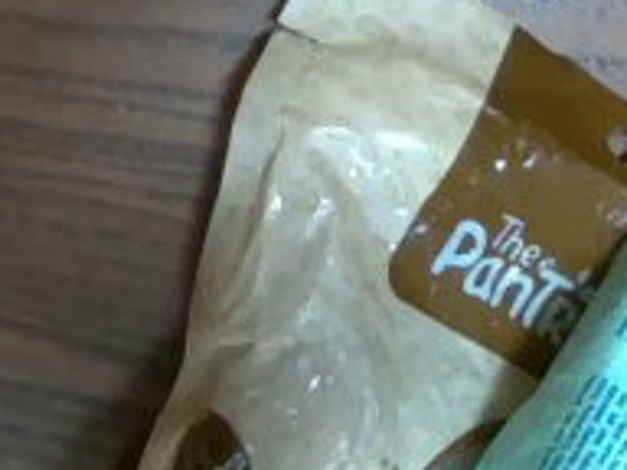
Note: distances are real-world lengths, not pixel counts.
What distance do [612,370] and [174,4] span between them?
114 mm

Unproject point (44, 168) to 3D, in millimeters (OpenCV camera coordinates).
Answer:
(-55, -13, 223)

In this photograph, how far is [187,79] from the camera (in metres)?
0.223

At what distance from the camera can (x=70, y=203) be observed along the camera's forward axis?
0.225m

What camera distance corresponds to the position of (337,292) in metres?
0.210

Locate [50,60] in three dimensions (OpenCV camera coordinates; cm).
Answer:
(-5.2, -3.4, 22.0)

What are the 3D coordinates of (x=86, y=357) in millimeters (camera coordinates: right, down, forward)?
(-49, 27, 231)

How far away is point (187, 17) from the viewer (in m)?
0.221

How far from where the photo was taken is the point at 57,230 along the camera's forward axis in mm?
226

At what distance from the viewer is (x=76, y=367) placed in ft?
0.759

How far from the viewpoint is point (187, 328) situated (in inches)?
8.84

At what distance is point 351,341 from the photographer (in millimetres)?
211

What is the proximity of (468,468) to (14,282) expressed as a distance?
0.103 meters

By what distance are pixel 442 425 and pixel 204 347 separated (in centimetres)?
5.2

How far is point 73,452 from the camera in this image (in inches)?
9.24
